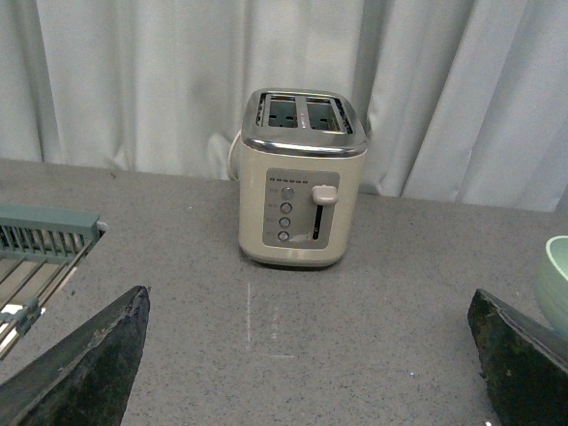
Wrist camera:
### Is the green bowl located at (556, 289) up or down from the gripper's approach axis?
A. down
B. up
A.

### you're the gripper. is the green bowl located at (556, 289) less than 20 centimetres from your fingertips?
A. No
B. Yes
A.

